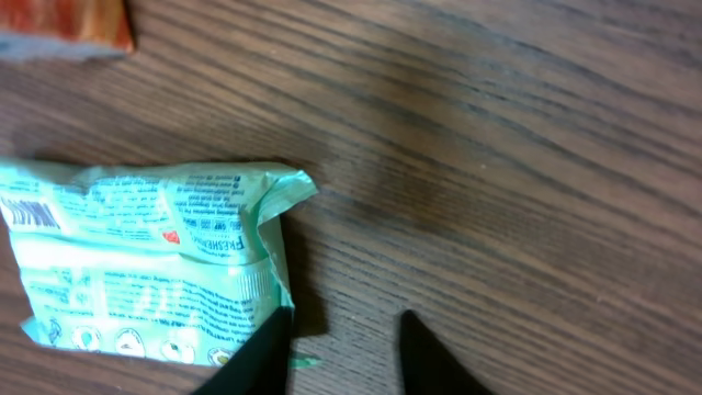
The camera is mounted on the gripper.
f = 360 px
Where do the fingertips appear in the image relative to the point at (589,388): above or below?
Above.

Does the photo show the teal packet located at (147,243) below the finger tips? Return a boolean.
False.

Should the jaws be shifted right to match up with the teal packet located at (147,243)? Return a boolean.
False

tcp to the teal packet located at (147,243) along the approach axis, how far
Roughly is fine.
Approx. 3 centimeters.

